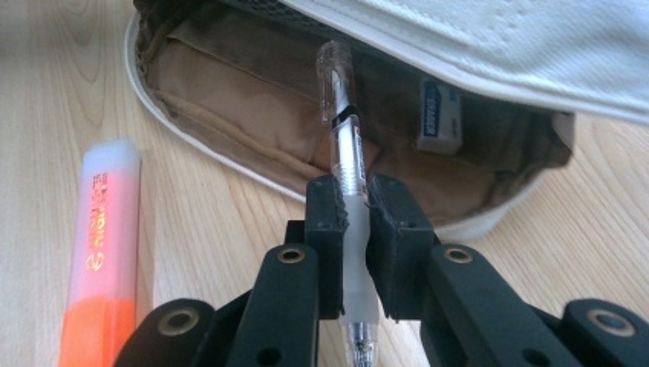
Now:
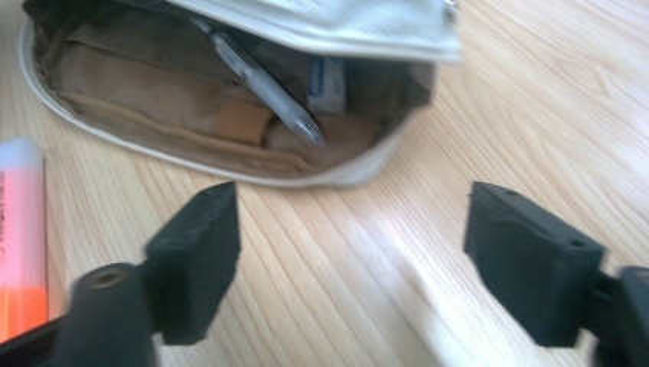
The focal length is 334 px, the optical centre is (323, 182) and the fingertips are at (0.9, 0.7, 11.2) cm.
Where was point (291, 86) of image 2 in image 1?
[398, 119]
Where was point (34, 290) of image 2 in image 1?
[126, 302]
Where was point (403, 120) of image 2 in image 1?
[530, 180]
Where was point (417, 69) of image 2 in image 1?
[560, 123]
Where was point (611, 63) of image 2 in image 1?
out of view
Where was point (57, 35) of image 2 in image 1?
[159, 32]
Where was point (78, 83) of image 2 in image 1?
[174, 83]
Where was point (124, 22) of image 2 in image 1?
[225, 23]
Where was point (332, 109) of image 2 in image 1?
[444, 151]
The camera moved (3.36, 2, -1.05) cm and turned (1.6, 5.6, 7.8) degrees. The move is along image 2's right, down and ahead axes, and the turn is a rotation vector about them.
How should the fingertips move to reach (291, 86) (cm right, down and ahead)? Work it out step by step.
Match in image 1: (398, 119)
Lens distortion: small
Without the rotation = (398, 119) rotated by (-1.6, -5.6, -7.8) degrees = (356, 122)
Disparity in x = 356 − 291 = 65 px
Pixels from centre = 356 − 323 = 33 px
Depth = (focal length × move right − pixels from centre × move ahead) / disparity = (334 × 3.36 − 33 × (-1.05)) / 65 = (1122.24 − (-34.65)) / 65 = 1156.89 / 65 = 17.8 cm
Right of the camera = (x − centre x) × depth / focal length = (291 − 323) × 17.8 / 334 = -1.7 cm
Down from the camera = (y − centre y) × depth / focal length = (86 − 182) × 17.8 / 334 = -5.1 cm
From the fingertips = (right, down, depth) − fingertips = (-1.7, -5.1, 17.8) − (0.9, 0.7, 11.2) = (-2.6, -5.8, 6.6) cm
Is that point where the fingertips would close? no
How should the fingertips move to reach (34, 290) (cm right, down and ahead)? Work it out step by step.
Match in image 1: (126, 302)
Lens distortion: small
Without the rotation = (126, 302) rotated by (-1.6, -5.6, -7.8) degrees = (97, 351)
Disparity in x = 97 − 34 = 63 px
Pixels from centre = 97 − 323 = -226 px
Depth = (focal length × move right − pixels from centre × move ahead) / disparity = (334 × 3.36 − (-226) × (-1.05)) / 63 = (1122.24 − 237.3) / 63 = 884.94 / 63 = 14.0 cm
Right of the camera ≈ -12.3 cm
Down from the camera ≈ 4.6 cm
From the fingertips = (right, down, depth) − fingertips = (-12.3, 4.6, 14.0) − (0.9, 0.7, 11.2) = (-13.2, 3.9, 2.8) cm
Is that point where the fingertips would close? no
